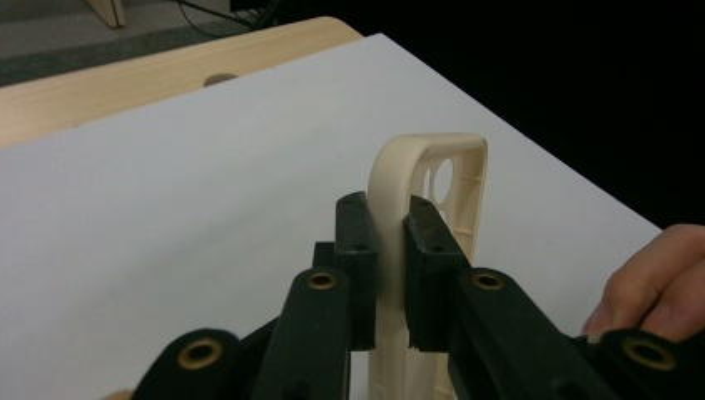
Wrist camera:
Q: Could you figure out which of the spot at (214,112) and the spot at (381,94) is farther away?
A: The more distant is the spot at (381,94).
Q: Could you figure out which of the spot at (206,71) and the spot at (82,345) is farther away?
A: The more distant is the spot at (206,71).
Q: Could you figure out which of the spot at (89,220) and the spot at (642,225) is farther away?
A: The more distant is the spot at (642,225).
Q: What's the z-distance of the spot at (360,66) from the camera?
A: The depth is 17.8 inches.
